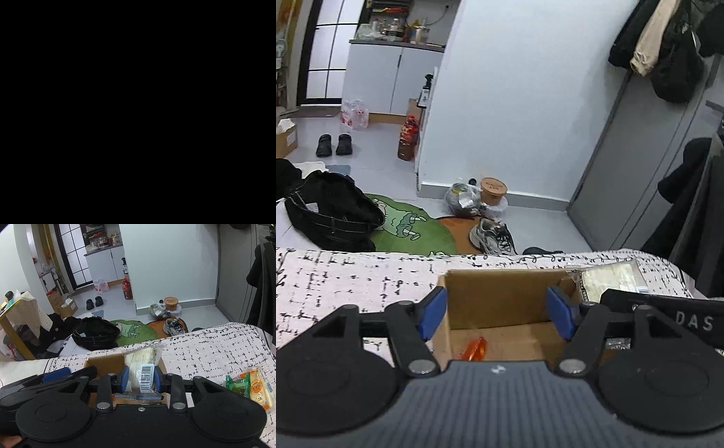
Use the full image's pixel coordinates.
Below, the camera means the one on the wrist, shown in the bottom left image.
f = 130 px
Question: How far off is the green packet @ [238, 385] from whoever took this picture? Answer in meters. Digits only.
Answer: 0.182

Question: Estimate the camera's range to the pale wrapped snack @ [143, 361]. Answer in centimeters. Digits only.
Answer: 13.7

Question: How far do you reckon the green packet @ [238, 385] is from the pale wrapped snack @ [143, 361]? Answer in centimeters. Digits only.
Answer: 20.1

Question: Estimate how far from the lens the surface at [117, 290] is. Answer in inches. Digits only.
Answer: 79.9

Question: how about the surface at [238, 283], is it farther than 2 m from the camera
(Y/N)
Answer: N

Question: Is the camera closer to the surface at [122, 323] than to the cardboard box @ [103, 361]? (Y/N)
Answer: N

